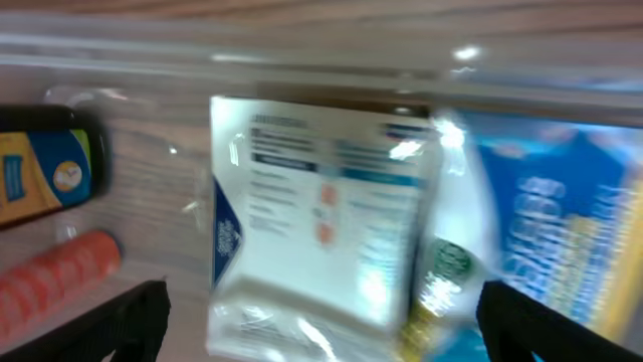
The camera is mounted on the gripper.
**Question:** Find the depth of the red bottle located at (x=60, y=277).
1. 56 cm 2. 8 cm 3. 16 cm 4. 29 cm
**Answer:** 3.

**Question:** Which one is farther, camera-wise: the yellow label located at (x=36, y=171) or the white box located at (x=322, y=221)?
1. the white box 2. the yellow label
**Answer:** 2.

**Question:** For this image, determine the depth of the spot at pixel (x=571, y=241).
1. 11 cm 2. 23 cm
**Answer:** 1.

**Question:** the camera and the spot at pixel (x=369, y=37) less than 9 cm apart?
1. Yes 2. No
**Answer:** 2.

